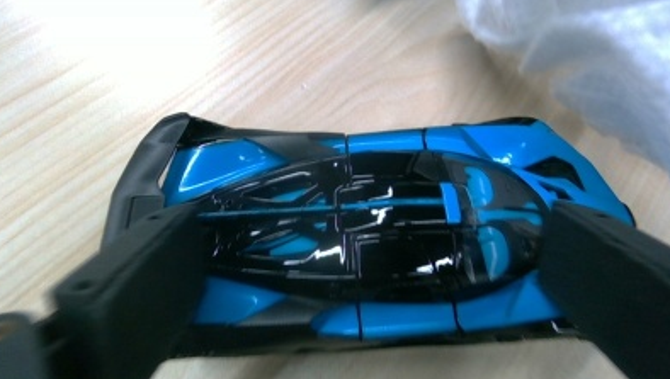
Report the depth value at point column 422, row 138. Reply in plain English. Roughly 4.5 inches from the viewpoint.
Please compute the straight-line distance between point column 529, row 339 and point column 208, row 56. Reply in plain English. Around 6.5 inches.
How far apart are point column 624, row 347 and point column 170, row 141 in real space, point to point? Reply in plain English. Close to 4.6 inches.
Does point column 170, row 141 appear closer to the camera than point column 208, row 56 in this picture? Yes
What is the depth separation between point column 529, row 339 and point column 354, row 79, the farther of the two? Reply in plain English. My estimate is 2.8 inches.
